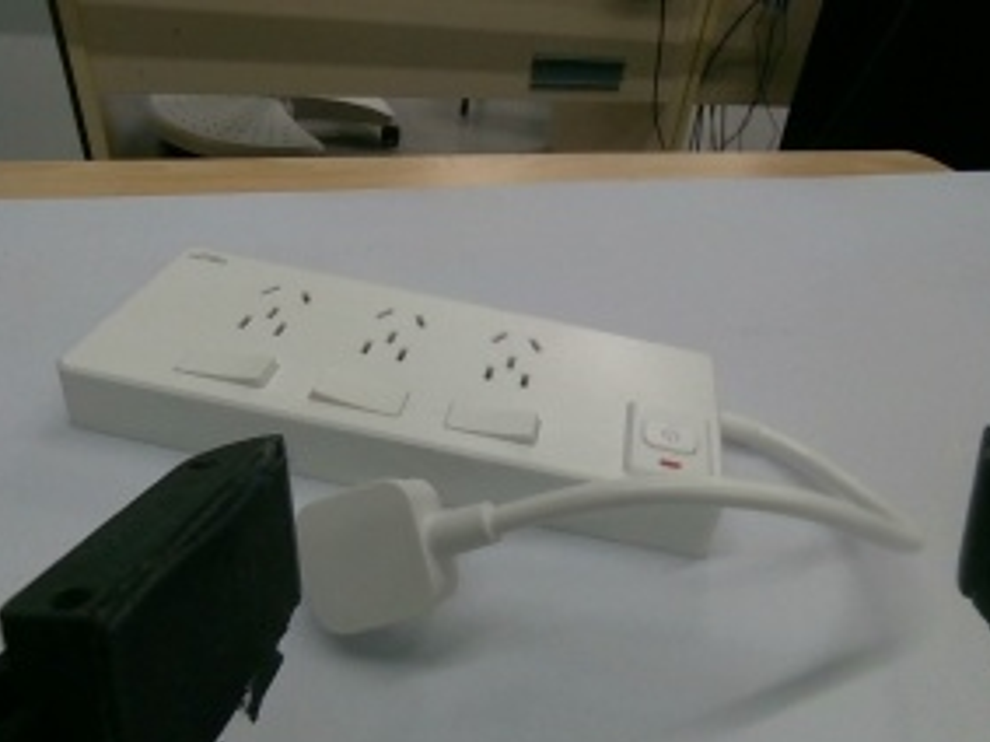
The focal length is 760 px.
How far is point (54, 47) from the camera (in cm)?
115.3
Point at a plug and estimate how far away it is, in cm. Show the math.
Location: (376, 575)
Endpoints: (356, 487), (390, 623)
Size in the image = √((390 − 356)² + (623 − 487)²) = 140 px
True size ≈ 3.5 cm
Distance from the camera = focal length × true size / size in the image = 760 × 3.5 / 140 = 19.0 cm
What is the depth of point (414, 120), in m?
2.214
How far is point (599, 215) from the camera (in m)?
0.447
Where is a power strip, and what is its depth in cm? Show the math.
Location: (484, 400)
Endpoints: (96, 329), (720, 458)
Size in the image = √((720 − 96)² + (458 − 329)²) = 637 px
True size ≈ 21.0 cm
Distance from the camera = focal length × true size / size in the image = 760 × 21.0 / 637 = 25.1 cm
